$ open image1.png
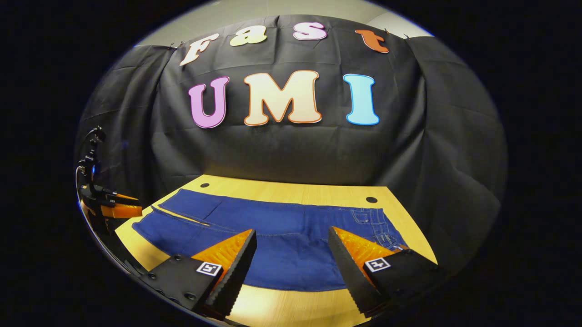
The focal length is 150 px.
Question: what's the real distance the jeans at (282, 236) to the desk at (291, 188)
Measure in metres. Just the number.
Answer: 0.375

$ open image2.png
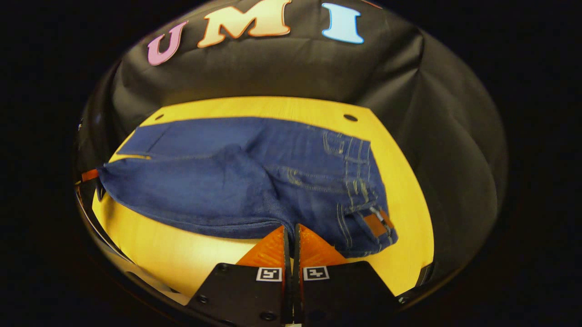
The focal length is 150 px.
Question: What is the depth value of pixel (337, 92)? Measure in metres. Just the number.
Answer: 0.522

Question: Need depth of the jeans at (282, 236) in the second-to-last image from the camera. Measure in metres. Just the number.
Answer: 0.385

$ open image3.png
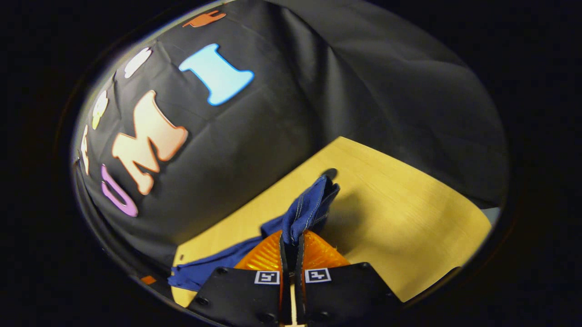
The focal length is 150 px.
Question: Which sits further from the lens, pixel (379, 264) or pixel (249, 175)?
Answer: pixel (249, 175)

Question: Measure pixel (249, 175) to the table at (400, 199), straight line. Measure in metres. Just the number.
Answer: 0.499

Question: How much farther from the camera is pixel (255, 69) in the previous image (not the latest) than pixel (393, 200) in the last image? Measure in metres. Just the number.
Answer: 0.218

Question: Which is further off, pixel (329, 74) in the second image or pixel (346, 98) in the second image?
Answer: pixel (346, 98) in the second image

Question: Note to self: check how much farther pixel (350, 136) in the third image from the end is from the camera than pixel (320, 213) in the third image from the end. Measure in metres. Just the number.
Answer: 0.230

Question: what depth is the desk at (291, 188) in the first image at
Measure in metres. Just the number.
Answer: 0.744

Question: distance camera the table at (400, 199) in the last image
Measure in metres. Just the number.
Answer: 0.211

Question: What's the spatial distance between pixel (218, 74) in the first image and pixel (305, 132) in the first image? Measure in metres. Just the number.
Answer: 0.699

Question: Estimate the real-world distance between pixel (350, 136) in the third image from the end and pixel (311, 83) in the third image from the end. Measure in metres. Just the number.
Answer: 0.388

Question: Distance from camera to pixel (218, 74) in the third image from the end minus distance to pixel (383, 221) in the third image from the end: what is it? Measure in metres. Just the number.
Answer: 0.218

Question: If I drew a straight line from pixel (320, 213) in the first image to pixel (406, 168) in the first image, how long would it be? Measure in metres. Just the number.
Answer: 0.719

